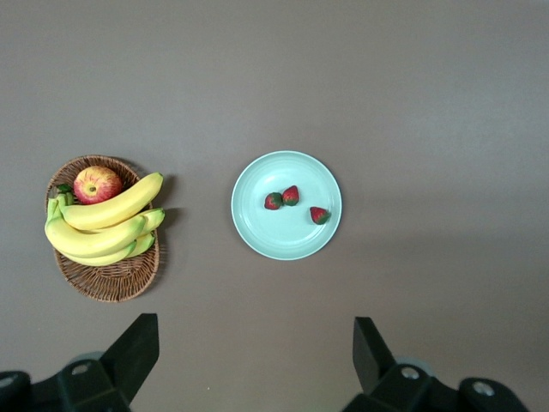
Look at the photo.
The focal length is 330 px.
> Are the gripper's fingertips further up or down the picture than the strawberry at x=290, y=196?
In the picture, the gripper's fingertips appear further down.
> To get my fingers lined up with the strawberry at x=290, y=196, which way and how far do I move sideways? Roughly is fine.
Roughly 0.03 meters right for the strawberry at x=290, y=196.
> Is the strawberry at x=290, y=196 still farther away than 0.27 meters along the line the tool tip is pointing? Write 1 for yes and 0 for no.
1
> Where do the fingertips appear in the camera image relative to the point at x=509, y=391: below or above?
The fingertips appear above the point at x=509, y=391 in the camera image.
